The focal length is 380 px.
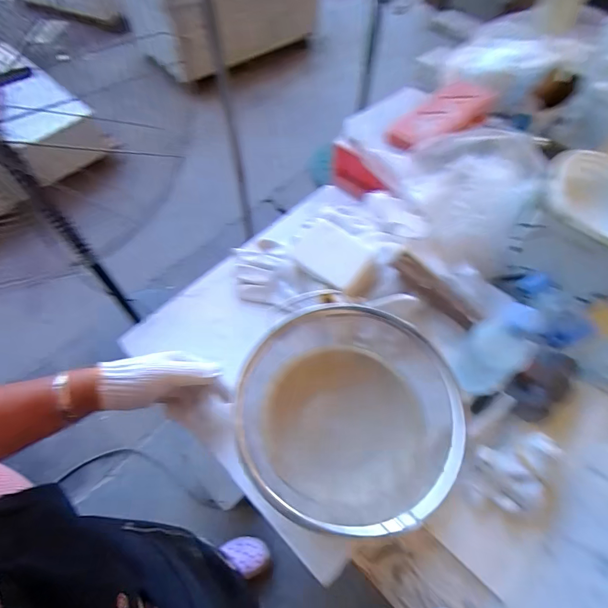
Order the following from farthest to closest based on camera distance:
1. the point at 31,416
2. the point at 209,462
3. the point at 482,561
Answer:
the point at 209,462, the point at 482,561, the point at 31,416

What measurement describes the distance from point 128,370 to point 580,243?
0.61 m

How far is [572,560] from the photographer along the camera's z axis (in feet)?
1.51

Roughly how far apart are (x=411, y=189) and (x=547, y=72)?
0.42 metres

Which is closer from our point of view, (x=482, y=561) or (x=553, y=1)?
(x=482, y=561)

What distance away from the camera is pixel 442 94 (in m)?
0.76

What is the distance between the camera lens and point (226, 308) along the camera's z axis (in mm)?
599

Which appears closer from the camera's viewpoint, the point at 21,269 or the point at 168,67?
the point at 21,269

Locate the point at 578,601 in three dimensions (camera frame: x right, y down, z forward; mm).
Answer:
(312, 339, 438)

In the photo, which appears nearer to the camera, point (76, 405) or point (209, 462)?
point (76, 405)

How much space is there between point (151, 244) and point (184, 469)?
3.323ft

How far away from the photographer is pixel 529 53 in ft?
2.50

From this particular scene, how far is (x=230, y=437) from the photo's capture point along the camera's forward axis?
0.48m

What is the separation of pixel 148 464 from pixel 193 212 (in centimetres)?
115.5

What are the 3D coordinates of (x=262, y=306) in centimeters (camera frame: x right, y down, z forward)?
(-6.4, 0.3, 59.5)

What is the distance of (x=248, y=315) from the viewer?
588 millimetres

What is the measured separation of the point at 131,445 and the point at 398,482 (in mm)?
1215

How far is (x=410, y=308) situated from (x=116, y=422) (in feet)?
4.05

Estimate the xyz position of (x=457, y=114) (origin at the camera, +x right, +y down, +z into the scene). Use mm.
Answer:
(284, -349, 709)

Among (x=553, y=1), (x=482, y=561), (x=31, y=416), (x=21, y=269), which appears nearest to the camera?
(x=31, y=416)

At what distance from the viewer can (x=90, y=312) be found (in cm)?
159.6

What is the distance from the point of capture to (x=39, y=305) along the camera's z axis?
1.55m

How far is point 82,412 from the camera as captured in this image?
426 mm
